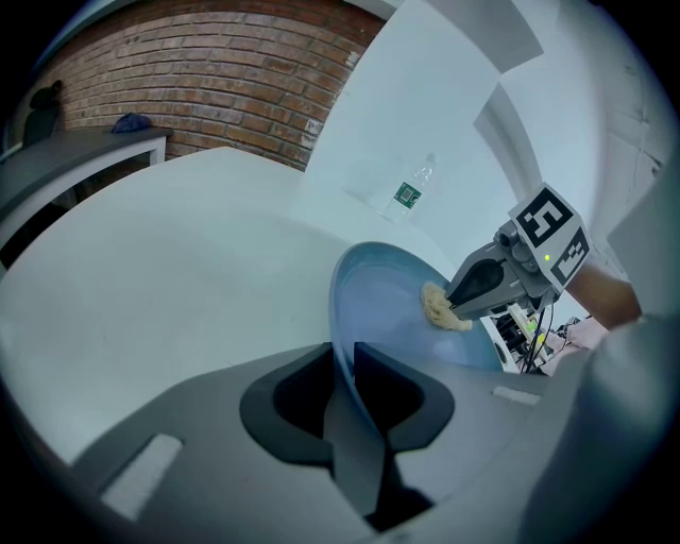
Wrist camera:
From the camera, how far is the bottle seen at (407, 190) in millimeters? 403 mm.
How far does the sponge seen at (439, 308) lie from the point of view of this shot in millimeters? 183 mm.
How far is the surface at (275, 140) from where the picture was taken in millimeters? 488 mm.
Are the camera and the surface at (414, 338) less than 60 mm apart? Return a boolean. False
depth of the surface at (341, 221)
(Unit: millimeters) 293 mm.
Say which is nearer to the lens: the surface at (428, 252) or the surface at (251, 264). The surface at (251, 264).
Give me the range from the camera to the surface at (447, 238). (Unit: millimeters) 629 mm.
